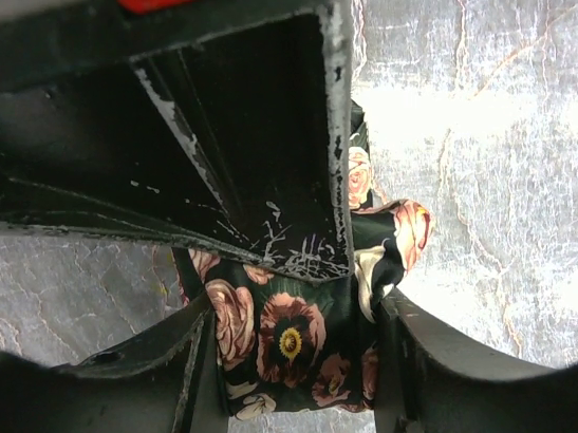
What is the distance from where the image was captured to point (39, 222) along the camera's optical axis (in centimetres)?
7.0

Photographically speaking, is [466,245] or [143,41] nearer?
[143,41]

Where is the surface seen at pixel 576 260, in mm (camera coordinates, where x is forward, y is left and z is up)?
(168, -122, -19)

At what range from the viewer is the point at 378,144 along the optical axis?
6.28 inches

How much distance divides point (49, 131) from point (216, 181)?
27mm

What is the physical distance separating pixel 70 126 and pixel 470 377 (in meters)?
0.068

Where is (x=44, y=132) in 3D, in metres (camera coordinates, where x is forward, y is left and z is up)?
(0.066, 0.038, 0.013)

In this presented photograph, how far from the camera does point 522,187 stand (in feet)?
0.539

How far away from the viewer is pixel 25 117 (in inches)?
2.48

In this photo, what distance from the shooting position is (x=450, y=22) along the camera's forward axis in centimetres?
15.7

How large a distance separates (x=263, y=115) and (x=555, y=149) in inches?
5.87

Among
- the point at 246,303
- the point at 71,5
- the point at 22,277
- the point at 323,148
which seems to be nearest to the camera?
the point at 71,5

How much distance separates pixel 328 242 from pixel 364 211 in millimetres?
23

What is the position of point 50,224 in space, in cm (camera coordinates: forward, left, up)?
(7.1, 4.0, -0.1)

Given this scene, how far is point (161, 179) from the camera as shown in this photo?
0.076 m

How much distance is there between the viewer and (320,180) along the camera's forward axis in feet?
0.261

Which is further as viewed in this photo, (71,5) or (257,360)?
(257,360)

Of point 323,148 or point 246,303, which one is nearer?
point 323,148

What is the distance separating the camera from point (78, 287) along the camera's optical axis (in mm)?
158

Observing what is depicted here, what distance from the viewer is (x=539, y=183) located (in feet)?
0.540

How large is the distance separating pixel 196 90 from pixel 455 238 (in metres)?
0.134

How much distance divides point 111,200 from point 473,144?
0.451 ft

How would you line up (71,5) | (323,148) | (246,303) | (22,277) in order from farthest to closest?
(22,277)
(246,303)
(323,148)
(71,5)
